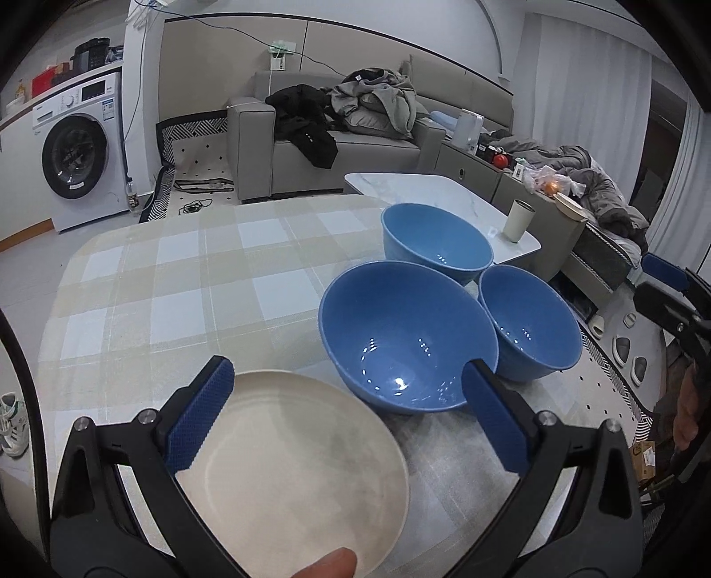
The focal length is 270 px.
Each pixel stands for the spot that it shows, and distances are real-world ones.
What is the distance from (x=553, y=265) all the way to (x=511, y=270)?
114.6 centimetres

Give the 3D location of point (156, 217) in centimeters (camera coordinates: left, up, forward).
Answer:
(115.3, 39.3, 133.3)

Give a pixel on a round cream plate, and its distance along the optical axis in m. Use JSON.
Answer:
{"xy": [293, 471], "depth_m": 0.199}

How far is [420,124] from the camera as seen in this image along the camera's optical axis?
71.39 inches

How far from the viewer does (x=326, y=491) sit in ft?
0.614

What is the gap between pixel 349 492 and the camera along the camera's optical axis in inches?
7.37

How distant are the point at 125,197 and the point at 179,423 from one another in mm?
1891

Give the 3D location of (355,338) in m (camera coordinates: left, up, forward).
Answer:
(-0.010, -0.060, 0.288)

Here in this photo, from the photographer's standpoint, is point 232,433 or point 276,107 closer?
point 232,433

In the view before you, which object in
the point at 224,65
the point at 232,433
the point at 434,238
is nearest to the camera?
the point at 232,433

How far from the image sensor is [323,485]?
19.1 cm

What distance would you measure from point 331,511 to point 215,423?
138 mm

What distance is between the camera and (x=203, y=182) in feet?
5.779

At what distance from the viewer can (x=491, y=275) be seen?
0.355m

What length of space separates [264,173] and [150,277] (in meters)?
1.330

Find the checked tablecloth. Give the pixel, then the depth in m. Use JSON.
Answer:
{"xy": [177, 276], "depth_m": 0.365}

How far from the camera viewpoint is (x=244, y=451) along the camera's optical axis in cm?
20.6

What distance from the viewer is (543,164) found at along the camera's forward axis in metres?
1.602

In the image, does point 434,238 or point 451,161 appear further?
point 451,161
